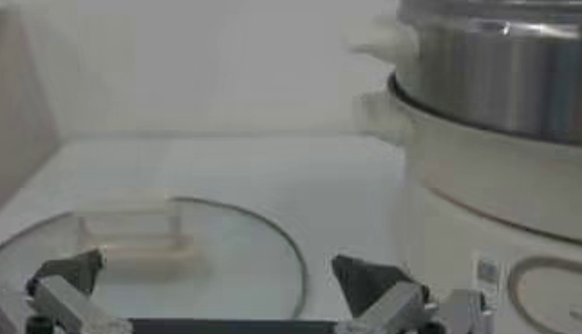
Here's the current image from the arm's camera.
| estimated depth of the spot at (x=62, y=127) | 800 mm |
| the spot at (x=526, y=64) distance from lens | 328 mm |
| nearer to lens (the spot at (x=67, y=181) / the spot at (x=443, y=60)) | the spot at (x=443, y=60) |
| the spot at (x=411, y=147) camera distance | 426 mm |
